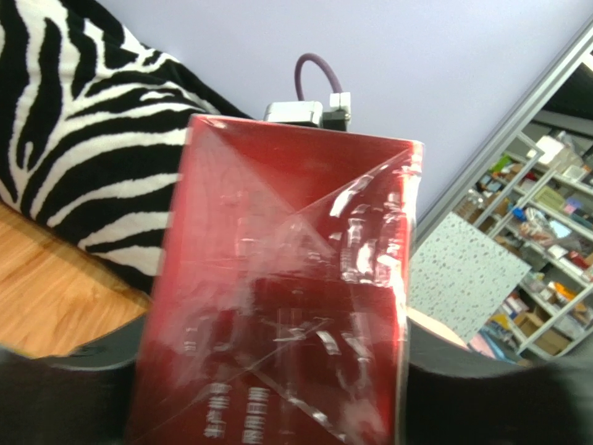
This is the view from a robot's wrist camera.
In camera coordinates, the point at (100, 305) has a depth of 58.3 cm.
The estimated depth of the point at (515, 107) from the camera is 76.6 cm.
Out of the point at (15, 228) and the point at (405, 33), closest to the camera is the point at (15, 228).
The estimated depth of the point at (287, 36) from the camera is 70.2 cm.
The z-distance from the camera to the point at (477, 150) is 79.5 cm.
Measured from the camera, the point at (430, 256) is 241.5 cm away.
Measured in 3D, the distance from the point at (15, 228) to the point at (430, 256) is 220.3 cm.
